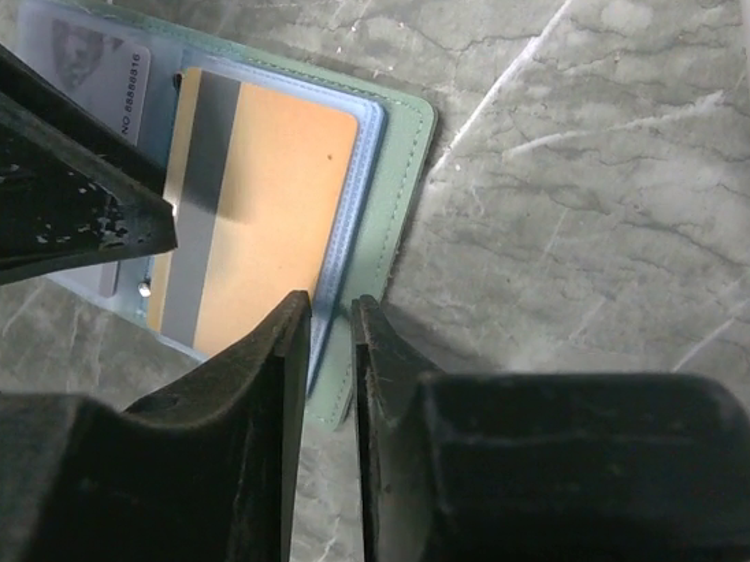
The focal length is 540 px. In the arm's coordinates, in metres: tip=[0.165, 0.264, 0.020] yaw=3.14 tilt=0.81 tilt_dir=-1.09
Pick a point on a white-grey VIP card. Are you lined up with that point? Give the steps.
White-grey VIP card: at (99, 69)
Going straight down, the gripper lands at: (345, 297)
Gap right in the picture ≈ -0.083 m
Gap up in the picture ≈ 0.066 m
Picture right, in the arm's axes = (cos(yaw), sin(yaw)) = (cos(3.14), sin(3.14)) = (-1.000, 0.002)
Picture up, in the arm's axes = (-sin(yaw), cos(yaw)) = (-0.002, -1.000)
Move = gap right * picture right + gap up * picture up = -0.083 * (-1.000, 0.002) + 0.066 * (-0.002, -1.000) = (0.083, -0.066) m
New position = tip + move = (0.165, 0.264) + (0.083, -0.066) = (0.248, 0.198) m
Distance to move = sqrt(0.083^2 + (-0.066)^2) = 0.106 m
Lined up (within 0.02 m)? 0.106 >= 0.02, so no
